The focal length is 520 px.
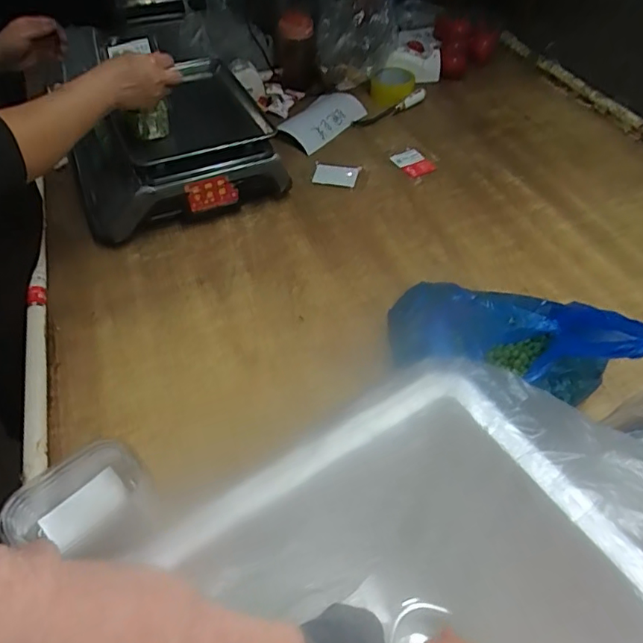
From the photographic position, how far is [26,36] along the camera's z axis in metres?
0.803

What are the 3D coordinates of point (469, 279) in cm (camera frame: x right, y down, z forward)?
(23.0, -6.6, 80.6)

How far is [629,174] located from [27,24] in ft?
3.556

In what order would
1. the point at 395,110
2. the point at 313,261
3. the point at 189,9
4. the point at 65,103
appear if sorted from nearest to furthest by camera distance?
the point at 65,103 < the point at 313,261 < the point at 395,110 < the point at 189,9

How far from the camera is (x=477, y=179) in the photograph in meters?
0.995

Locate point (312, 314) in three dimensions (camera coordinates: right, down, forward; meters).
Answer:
(-0.013, -0.010, 0.767)

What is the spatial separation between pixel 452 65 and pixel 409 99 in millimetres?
192

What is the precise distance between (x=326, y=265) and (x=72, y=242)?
421 millimetres

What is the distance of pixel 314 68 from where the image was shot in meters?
1.215

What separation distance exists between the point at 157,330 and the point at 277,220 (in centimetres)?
29.6

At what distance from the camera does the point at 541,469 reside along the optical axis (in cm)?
32.9

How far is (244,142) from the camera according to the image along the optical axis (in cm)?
83.0

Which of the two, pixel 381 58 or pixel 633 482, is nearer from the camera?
pixel 633 482

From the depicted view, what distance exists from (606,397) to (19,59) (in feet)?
3.386

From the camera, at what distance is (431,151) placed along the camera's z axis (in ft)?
3.522

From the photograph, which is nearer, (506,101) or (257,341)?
(257,341)

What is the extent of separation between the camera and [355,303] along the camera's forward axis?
2.562ft

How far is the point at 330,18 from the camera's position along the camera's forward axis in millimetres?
1187

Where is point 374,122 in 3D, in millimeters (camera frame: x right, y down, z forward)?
(115, -435, 1135)

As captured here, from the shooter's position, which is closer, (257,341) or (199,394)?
(199,394)

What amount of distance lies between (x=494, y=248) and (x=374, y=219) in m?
0.211

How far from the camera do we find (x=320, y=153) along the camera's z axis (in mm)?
1055

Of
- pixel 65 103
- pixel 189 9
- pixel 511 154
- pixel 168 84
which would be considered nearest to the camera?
pixel 65 103
